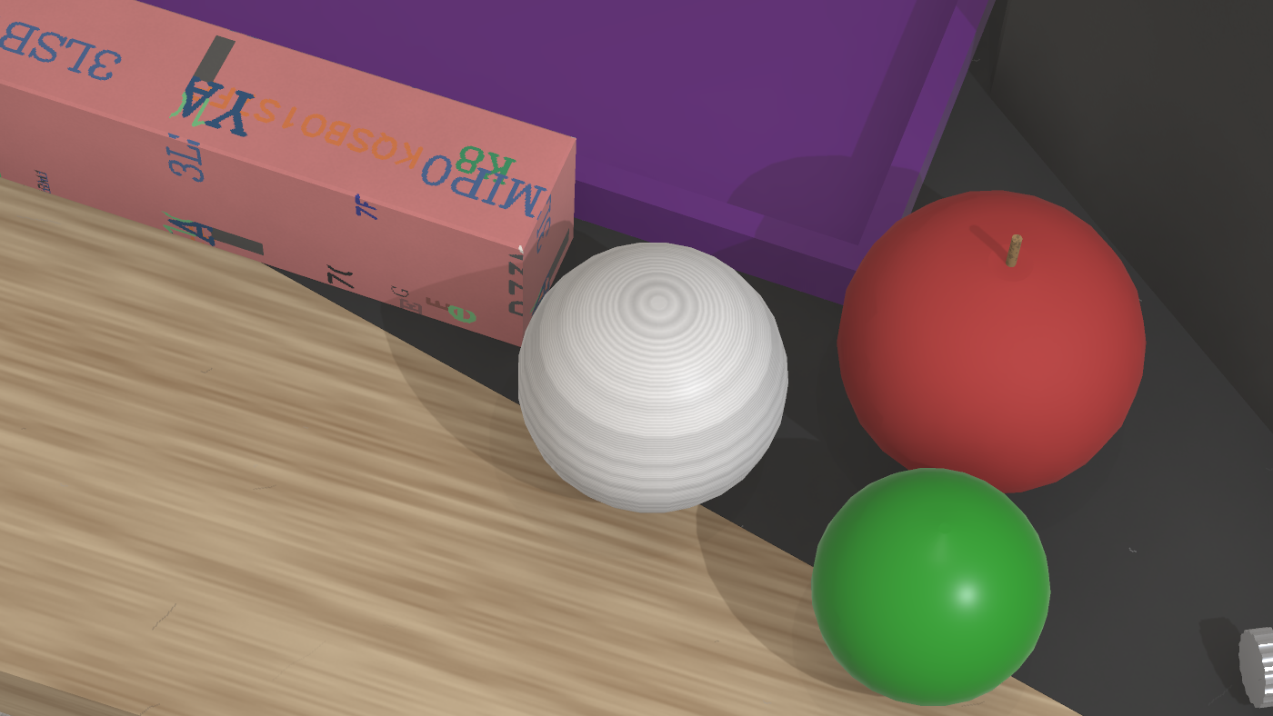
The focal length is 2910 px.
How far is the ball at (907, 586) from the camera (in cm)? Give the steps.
True size ~ 5.6 cm
Endpoints: (811, 586), (1049, 586)
Size in the image = 1049 - 811 = 238 px
Distance = focal length * true size / size in the image = 2910 * 5.6 / 238 = 68.5 cm
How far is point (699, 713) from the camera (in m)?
0.705
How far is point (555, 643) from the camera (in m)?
0.714
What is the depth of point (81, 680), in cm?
70.4
